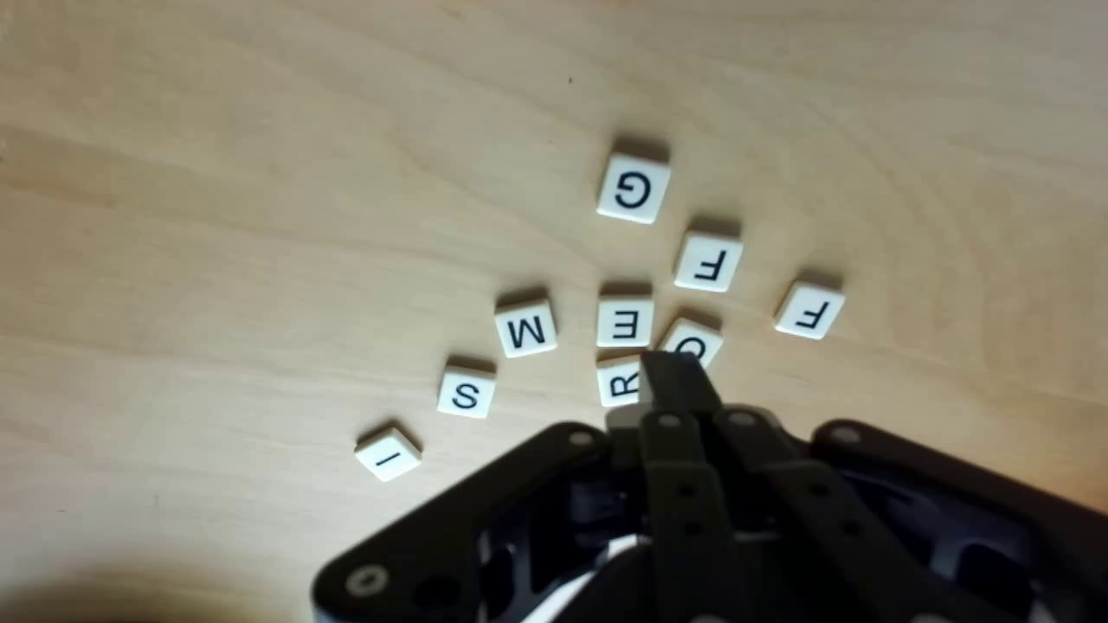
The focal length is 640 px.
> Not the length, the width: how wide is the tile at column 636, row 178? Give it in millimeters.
It's about 18 mm across.
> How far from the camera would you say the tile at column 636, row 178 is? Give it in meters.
The tile at column 636, row 178 sits about 0.186 m away.
